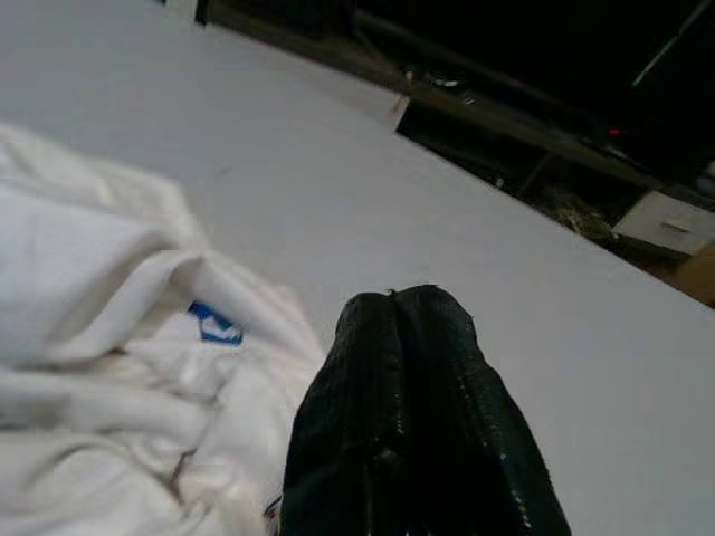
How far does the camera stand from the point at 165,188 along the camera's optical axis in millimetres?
266

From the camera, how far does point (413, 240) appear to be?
39.6 cm

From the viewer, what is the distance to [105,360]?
16.3cm

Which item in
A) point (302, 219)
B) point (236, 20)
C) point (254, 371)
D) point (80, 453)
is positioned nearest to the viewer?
point (80, 453)

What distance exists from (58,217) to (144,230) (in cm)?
2.8

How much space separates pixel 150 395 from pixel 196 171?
8.68 inches

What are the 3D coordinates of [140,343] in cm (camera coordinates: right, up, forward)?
(-7.7, -2.8, 16.2)

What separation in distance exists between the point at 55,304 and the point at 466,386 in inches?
5.69

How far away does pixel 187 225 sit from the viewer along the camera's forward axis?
10.44 inches

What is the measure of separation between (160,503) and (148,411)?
0.095 feet

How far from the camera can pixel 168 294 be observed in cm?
18.2

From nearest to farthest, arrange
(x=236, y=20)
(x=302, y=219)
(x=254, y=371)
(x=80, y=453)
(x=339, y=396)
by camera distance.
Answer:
1. (x=339, y=396)
2. (x=80, y=453)
3. (x=254, y=371)
4. (x=302, y=219)
5. (x=236, y=20)

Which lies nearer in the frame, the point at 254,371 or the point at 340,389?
the point at 340,389

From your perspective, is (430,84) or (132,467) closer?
(132,467)

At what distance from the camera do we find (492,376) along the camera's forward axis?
0.070m

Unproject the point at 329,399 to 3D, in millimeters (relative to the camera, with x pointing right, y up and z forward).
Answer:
(-4, -20, 67)

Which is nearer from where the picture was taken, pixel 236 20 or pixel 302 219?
pixel 302 219

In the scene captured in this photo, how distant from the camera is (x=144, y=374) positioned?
6.55 inches

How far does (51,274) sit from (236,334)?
7.4cm

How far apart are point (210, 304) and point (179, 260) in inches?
1.11

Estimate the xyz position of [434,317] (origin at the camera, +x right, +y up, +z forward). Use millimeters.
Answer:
(15, -10, 82)

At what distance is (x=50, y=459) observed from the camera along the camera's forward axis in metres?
0.142

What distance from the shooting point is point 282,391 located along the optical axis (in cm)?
18.7
